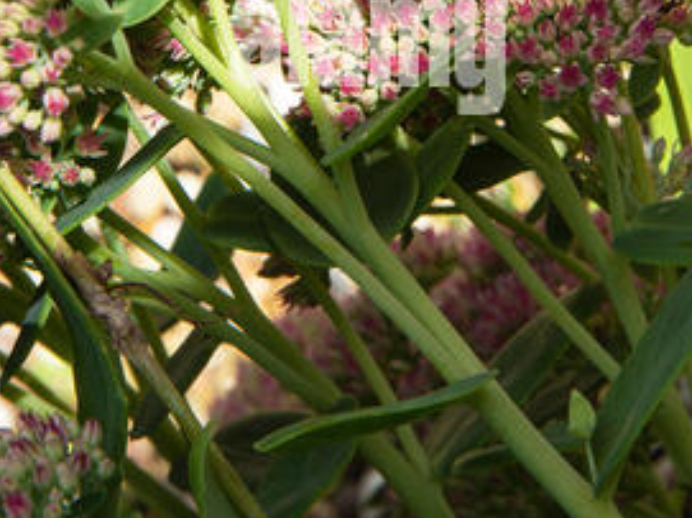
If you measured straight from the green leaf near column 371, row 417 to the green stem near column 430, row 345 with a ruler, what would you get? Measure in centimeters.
3.8
